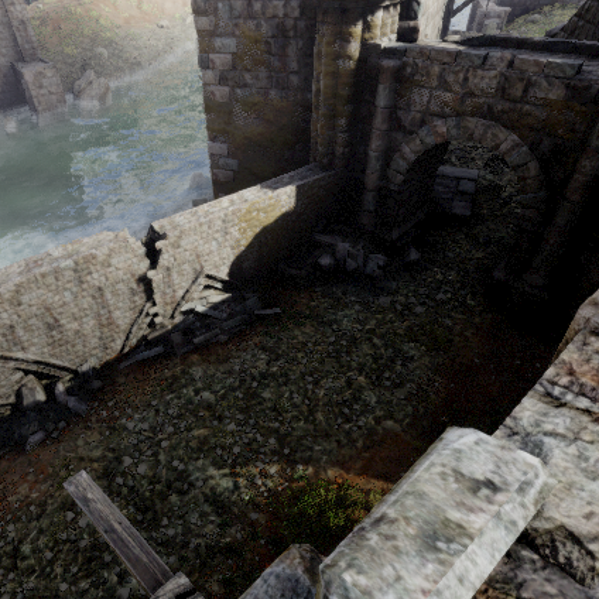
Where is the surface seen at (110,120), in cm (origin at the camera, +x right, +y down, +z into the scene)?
(-1303, -1213, 3059)

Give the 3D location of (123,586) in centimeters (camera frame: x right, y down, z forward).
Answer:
(-289, 472, 674)

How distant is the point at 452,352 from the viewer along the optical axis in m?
10.5

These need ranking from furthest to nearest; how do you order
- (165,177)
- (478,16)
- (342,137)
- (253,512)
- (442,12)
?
(478,16), (165,177), (442,12), (342,137), (253,512)

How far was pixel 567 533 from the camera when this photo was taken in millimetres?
1172

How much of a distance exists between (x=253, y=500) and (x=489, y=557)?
7.64 metres

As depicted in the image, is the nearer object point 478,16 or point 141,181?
point 141,181

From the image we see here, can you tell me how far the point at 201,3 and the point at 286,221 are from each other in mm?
6350

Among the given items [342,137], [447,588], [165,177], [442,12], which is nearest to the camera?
[447,588]

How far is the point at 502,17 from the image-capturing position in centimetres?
2996

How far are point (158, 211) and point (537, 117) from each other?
50.8 feet

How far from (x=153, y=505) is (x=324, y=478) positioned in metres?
3.21

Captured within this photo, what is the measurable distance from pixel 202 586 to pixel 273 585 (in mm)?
6825

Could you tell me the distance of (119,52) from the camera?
36.9 m

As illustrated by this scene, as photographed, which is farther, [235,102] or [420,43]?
[235,102]

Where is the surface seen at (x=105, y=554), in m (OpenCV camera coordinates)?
(-3.36, 4.42, 7.11)

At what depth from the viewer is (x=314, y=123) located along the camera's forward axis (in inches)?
497

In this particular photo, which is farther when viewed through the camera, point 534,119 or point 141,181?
point 141,181

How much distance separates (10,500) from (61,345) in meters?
3.37

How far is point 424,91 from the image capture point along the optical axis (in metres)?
10.9

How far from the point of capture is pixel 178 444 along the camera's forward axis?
345 inches

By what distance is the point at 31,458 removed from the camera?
857cm

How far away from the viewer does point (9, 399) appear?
30.3ft
